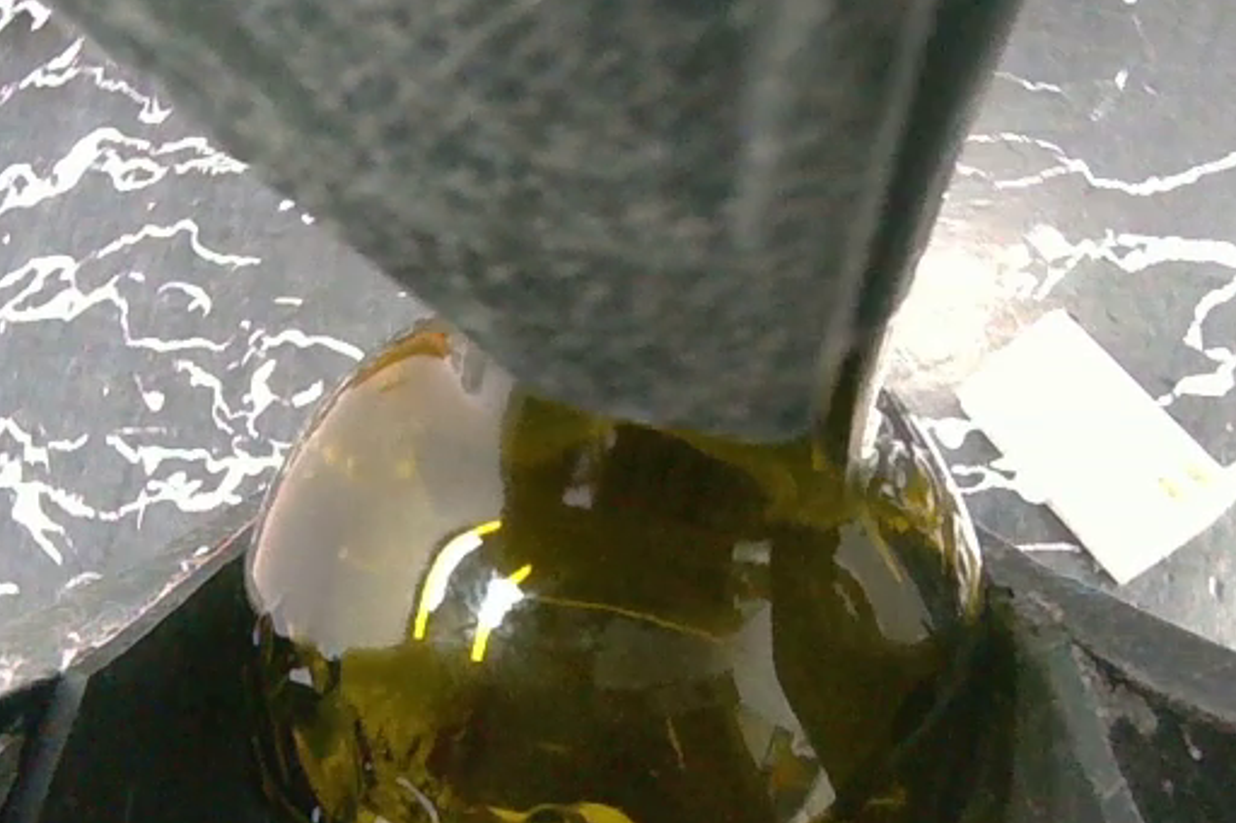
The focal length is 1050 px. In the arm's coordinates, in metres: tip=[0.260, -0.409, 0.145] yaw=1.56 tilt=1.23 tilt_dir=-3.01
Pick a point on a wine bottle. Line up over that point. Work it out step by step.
Wine bottle: pixel (616, 686)
Spot straight below the gripper: (795, 605)
Error right in the image ≈ 0.028 m (measured in the arm's xy plane; from this camera angle, the point appears left of the landing spot)
Error up in the image ≈ -0.028 m
Image right, in the arm's axes = (cos(yaw), sin(yaw)) = (cos(1.56), sin(1.56)) = (0.011, 1.000)
Image up, in the arm's axes = (-sin(yaw), cos(yaw)) = (-1.000, 0.011)
Move = error right · image right + error up · image up = 0.028 · (0.011, 1.000) + (-0.028) · (-1.000, 0.011) = (0.028, 0.028) m
Target = tip + move = (0.260, -0.409) + (0.028, 0.028) = (0.288, -0.381) m
Length of the move = √(0.028² + 0.028²) = 0.040 m
Lined up before moving (within 0.02 m)? 0.040 ≥ 0.02, so no
